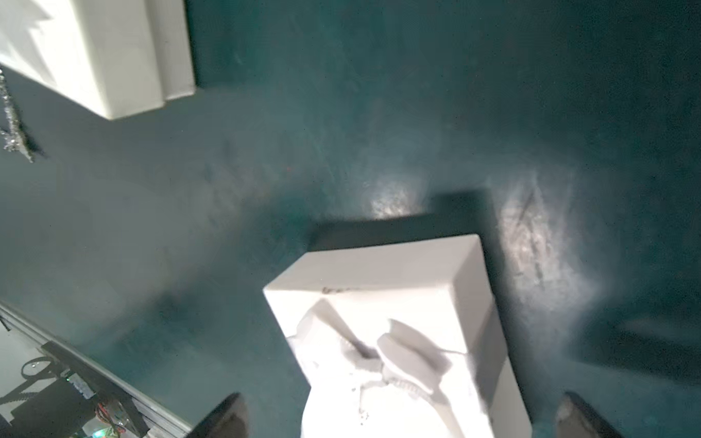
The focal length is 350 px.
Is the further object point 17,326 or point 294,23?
point 17,326

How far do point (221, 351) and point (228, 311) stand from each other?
0.145 feet

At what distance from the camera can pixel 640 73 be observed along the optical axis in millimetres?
64

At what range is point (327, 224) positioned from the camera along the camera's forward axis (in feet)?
0.438

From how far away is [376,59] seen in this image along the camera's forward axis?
0.315ft

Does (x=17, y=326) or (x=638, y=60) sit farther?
(x=17, y=326)

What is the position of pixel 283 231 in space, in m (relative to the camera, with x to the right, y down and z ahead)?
(-0.027, 0.005, 0.150)

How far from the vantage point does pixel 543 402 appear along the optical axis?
0.110 meters

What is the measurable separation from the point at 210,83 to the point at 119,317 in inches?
10.34

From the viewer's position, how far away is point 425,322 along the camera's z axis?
0.292 ft

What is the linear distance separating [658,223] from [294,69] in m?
0.108

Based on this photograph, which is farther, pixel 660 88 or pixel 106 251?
pixel 106 251

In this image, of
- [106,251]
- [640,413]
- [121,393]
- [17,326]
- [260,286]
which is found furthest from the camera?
[17,326]

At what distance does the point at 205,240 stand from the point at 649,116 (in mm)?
184

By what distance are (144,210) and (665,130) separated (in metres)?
0.232

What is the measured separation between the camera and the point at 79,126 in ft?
0.693

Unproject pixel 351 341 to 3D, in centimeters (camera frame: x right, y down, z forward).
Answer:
(0.1, 3.6, 10.9)

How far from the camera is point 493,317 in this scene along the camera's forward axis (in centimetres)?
10.2

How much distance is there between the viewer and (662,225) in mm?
72

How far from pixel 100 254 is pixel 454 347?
0.920ft

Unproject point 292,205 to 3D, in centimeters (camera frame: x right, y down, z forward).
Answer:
(-2.2, -0.5, 14.0)

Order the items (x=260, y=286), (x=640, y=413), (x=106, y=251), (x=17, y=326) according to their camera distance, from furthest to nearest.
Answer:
(x=17, y=326) → (x=106, y=251) → (x=260, y=286) → (x=640, y=413)

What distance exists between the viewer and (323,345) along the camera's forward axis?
4.55 inches
